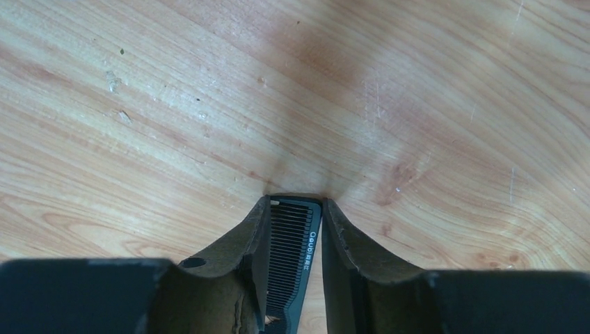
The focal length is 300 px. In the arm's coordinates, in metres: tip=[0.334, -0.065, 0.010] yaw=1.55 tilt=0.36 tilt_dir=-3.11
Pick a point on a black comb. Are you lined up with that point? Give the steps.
Black comb: at (296, 211)
Going straight down, the gripper lands at: (297, 204)
Gap right in the picture ≈ -0.001 m
Gap up in the picture ≈ -0.003 m
Picture right, in the arm's axes = (cos(yaw), sin(yaw)) = (cos(1.55), sin(1.55)) = (0.021, 1.000)
Picture up, in the arm's axes = (-sin(yaw), cos(yaw)) = (-1.000, 0.021)
Move = gap right · picture right + gap up · picture up = -0.001 · (0.021, 1.000) + (-0.003) · (-1.000, 0.021) = (0.003, -0.001) m
Target = tip + move = (0.334, -0.065) + (0.003, -0.001) = (0.337, -0.066) m
Length of the move = √(0.003² + (-0.001)²) = 0.003 m
Lined up (within 0.02 m)? 0.003 < 0.02, so yes
